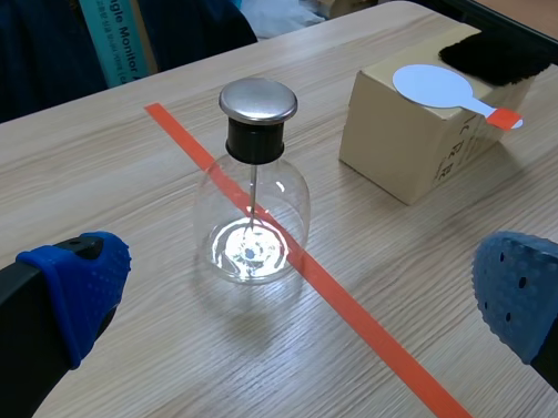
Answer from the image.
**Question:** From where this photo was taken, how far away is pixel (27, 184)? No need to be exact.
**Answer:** around 428 millimetres

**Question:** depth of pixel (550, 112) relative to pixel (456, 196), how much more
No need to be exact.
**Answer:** around 111 millimetres

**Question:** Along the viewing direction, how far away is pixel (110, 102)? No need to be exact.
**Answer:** around 530 millimetres

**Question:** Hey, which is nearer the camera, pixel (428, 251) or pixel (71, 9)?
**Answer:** pixel (428, 251)

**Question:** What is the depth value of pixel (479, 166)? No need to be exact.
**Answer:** around 482 millimetres

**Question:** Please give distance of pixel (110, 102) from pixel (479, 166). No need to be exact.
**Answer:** around 434 millimetres

